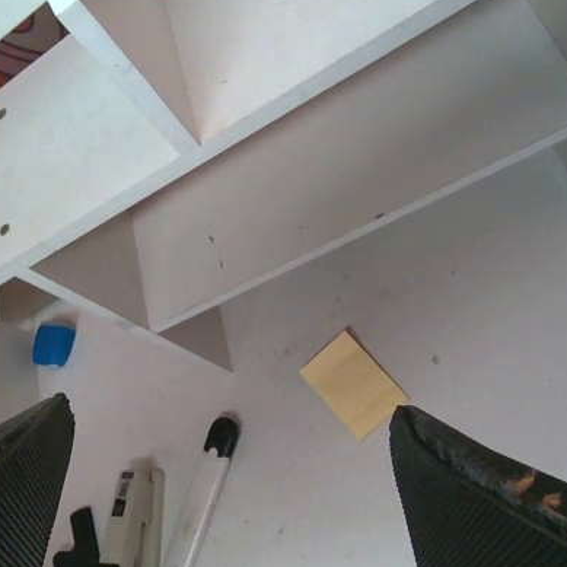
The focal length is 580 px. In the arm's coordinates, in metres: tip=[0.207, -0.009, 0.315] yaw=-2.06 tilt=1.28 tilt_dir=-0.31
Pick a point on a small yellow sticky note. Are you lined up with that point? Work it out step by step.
Small yellow sticky note: at (353, 385)
Where the gripper would land if it went straight down: (457, 508)
Error right in the picture ≈ -0.067 m
Error up in the picture ≈ 0.097 m
Picture right, in the arm's axes = (cos(yaw), sin(yaw)) = (cos(-2.06), sin(-2.06)) = (-0.470, -0.883)
Picture up, in the arm's axes = (-sin(yaw), cos(yaw)) = (0.883, -0.470)
Move = error right × picture right + error up × picture up = -0.067 × (-0.470, -0.883) + 0.097 × (0.883, -0.470) = (0.117, 0.014) m
New position = tip + move = (0.207, -0.009) + (0.117, 0.014) = (0.324, 0.005) m
Distance to move = √(0.117² + 0.014²) = 0.118 m
Lined up (within 0.02 m)? 0.118 ≥ 0.02, so no
